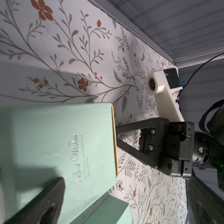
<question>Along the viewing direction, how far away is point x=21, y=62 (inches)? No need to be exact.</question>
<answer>5 inches.</answer>
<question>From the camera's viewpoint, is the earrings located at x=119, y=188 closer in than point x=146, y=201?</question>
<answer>Yes.</answer>
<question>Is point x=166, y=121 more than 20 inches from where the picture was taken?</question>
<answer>No.</answer>
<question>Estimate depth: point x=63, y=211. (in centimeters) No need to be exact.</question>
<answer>10 centimeters.</answer>
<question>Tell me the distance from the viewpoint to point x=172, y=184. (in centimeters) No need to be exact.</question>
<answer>44 centimeters.</answer>
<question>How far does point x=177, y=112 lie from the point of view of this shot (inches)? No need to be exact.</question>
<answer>7 inches.</answer>
